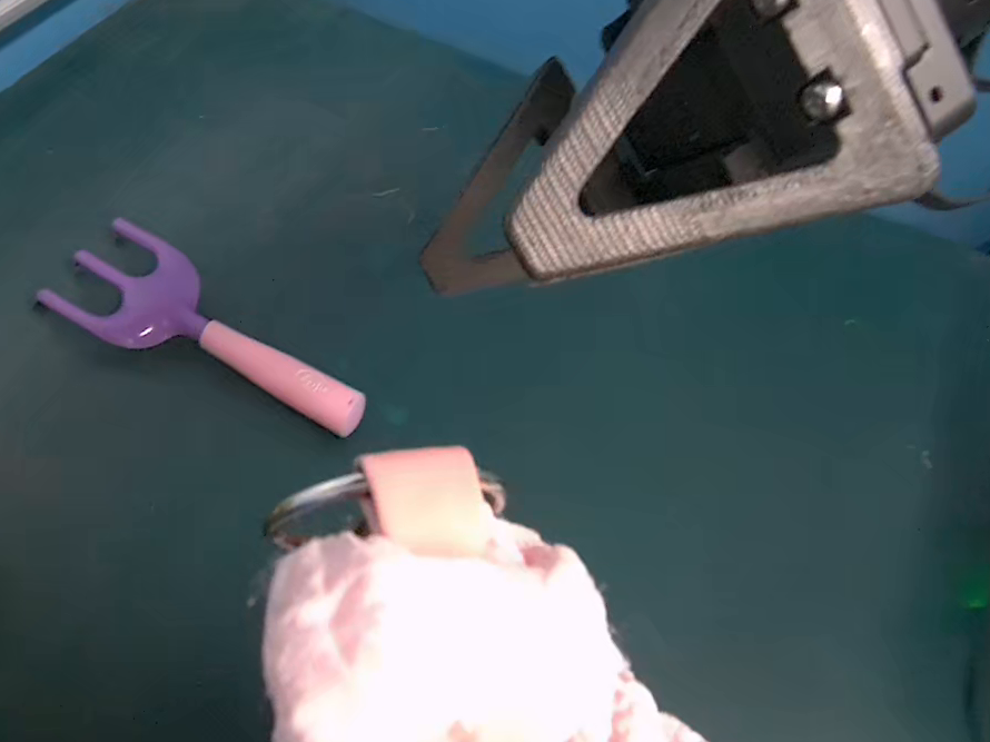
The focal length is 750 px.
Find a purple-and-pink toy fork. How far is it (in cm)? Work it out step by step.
Location: (206, 333)
Opposite edges: (73, 258), (361, 413)
Size in the image = √((361 - 73)² + (413 - 258)²) = 327 px
Real size ≈ 19.5 cm
Distance from the camera = focal length × real size / size in the image = 750 × 19.5 / 327 = 44.7 cm
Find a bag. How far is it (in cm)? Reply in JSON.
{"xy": [503, 711], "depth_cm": 9.5}
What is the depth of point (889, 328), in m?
0.49
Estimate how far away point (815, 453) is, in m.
0.43
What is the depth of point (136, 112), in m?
0.54
